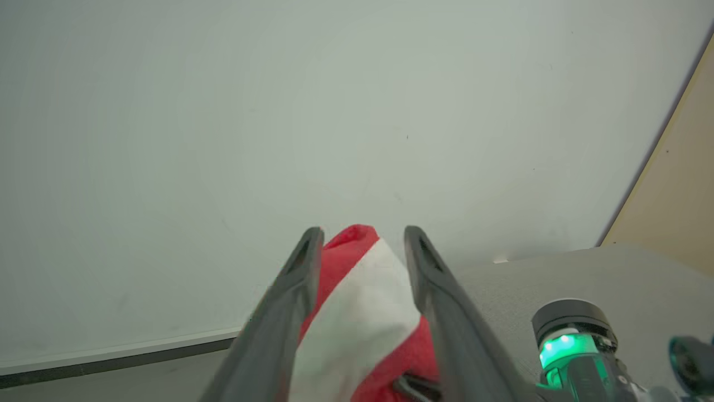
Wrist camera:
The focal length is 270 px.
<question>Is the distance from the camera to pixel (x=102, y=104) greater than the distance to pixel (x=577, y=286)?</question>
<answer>No</answer>
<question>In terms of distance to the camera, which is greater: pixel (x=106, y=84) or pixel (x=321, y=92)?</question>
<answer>Given pixel (x=106, y=84) and pixel (x=321, y=92), the farther one from the lens is pixel (x=321, y=92).</answer>
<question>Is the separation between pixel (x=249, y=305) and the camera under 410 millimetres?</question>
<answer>No</answer>
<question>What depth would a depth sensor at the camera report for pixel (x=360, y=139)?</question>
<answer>Looking through the camera, pixel (x=360, y=139) is about 635 millimetres away.</answer>
